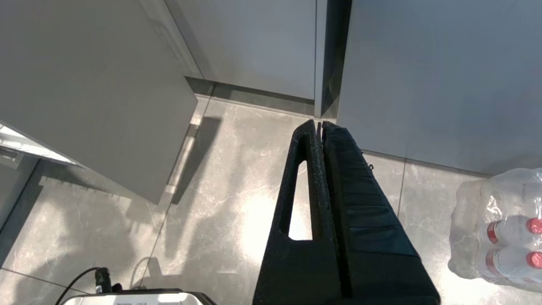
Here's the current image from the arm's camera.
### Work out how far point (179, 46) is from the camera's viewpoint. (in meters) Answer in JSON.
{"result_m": 0.790}

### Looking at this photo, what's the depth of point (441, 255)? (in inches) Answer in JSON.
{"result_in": 30.3}

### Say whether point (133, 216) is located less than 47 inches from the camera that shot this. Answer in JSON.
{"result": true}

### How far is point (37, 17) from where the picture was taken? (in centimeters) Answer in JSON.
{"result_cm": 43.6}

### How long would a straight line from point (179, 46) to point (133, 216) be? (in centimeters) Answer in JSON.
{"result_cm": 44.0}

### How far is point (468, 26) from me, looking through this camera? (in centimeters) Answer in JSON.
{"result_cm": 42.3}

